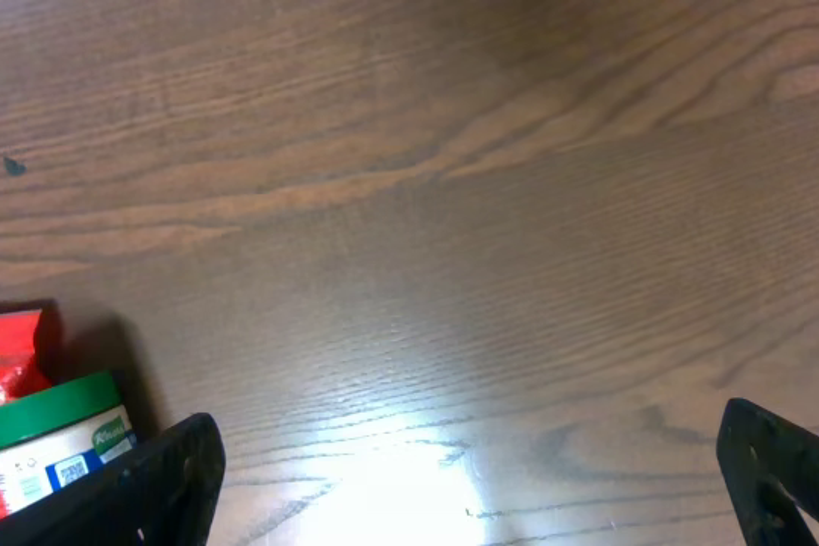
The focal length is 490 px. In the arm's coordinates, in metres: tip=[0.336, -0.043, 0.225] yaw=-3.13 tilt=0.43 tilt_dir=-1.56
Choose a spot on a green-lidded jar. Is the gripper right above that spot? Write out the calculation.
Green-lidded jar: pixel (58, 433)
Where the gripper would land: (461, 324)
Offset right in the picture: about -0.227 m
Offset up in the picture: about -0.056 m
Picture right, in the arm's axes = (cos(yaw), sin(yaw)) = (cos(-3.13), sin(-3.13)) = (-1.000, -0.012)
Picture up, in the arm's axes = (-sin(yaw), cos(yaw)) = (0.012, -1.000)
Move = offset right * picture right + offset up * picture up = -0.227 * (-1.000, -0.012) + (-0.056) * (0.012, -1.000) = (0.226, 0.059) m
New position = tip + move = (0.336, -0.043) + (0.226, 0.059) = (0.562, 0.016) m
Length of the move = sqrt(0.226^2 + 0.059^2) = 0.234 m
Lined up (within 0.02 m)? 0.234 >= 0.02, so no
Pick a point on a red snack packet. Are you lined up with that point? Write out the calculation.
Red snack packet: pixel (11, 378)
Where the gripper would land: (461, 324)
Offset right in the picture: about -0.281 m
Offset up in the picture: about -0.032 m
Picture right, in the arm's axes = (cos(yaw), sin(yaw)) = (cos(-3.13), sin(-3.13)) = (-1.000, -0.012)
Picture up, in the arm's axes = (-sin(yaw), cos(yaw)) = (0.012, -1.000)
Move = offset right * picture right + offset up * picture up = -0.281 * (-1.000, -0.012) + (-0.032) * (0.012, -1.000) = (0.281, 0.035) m
New position = tip + move = (0.336, -0.043) + (0.281, 0.035) = (0.617, -0.008) m
Length of the move = sqrt(0.281^2 + 0.035^2) = 0.283 m
Lined up (within 0.02 m)? 0.283 >= 0.02, so no
